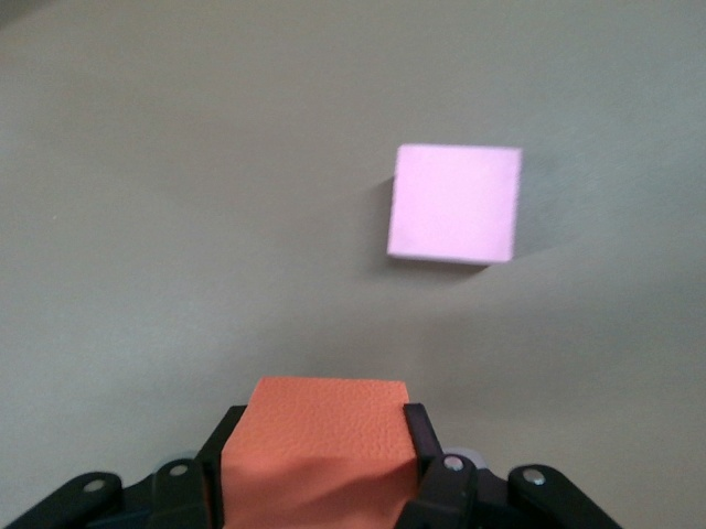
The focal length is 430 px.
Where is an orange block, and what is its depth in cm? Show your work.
Location: (317, 454)
Edges: (222, 452), (414, 452)
Size in pixels = 414 - 222 = 192 px
Real size ≈ 5.6 cm
Distance = focal length * real size / size in pixels = 430 * 5.6 / 192 = 12.5 cm
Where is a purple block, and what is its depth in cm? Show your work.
Location: (455, 198)
Edges: (392, 198), (515, 207)
Size in pixels = sqrt((515 - 392)^2 + (207 - 198)^2) = 123 px
Real size ≈ 6.4 cm
Distance = focal length * real size / size in pixels = 430 * 6.4 / 123 = 22.4 cm
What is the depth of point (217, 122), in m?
0.311
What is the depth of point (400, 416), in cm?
14.8
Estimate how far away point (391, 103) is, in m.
0.292
